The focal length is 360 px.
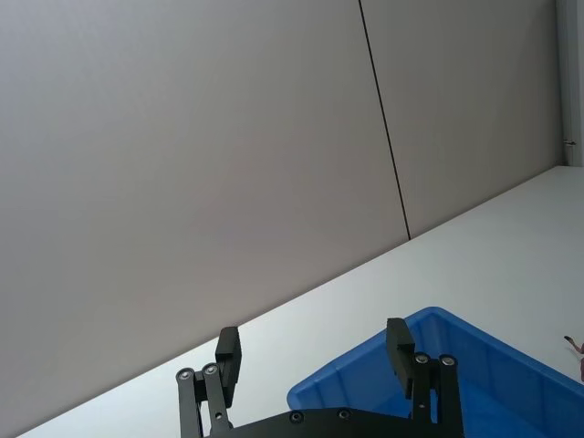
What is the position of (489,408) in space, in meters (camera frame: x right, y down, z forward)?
(0.175, 0.174, 0.318)

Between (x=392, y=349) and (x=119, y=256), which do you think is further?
(x=119, y=256)

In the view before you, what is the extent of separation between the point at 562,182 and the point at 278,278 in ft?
1.949

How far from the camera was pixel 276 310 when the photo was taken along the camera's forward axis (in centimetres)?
57.2

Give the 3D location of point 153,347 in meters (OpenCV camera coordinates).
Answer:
(-0.205, 0.196, 0.523)

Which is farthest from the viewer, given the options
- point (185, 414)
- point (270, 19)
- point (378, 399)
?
point (270, 19)

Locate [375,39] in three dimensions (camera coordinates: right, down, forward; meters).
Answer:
(0.132, -0.281, 0.577)

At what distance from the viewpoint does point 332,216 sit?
0.606 meters

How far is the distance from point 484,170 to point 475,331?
490 mm

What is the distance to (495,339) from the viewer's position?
0.999ft

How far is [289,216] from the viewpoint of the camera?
0.575 m

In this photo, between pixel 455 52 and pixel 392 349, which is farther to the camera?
pixel 455 52

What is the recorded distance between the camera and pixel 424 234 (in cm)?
66.6

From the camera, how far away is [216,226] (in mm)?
530

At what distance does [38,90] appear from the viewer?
0.423 meters

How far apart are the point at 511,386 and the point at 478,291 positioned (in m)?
0.196

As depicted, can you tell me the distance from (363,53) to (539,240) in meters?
0.399

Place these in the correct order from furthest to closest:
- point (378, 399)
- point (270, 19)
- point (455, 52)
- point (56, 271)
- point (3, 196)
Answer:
point (455, 52) → point (270, 19) → point (56, 271) → point (3, 196) → point (378, 399)

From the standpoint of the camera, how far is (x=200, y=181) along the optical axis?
51.1cm

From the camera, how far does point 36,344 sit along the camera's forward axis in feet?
1.509

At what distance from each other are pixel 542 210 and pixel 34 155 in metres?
0.780

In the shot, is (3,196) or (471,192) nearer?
(3,196)

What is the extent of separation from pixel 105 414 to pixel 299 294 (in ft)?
1.041
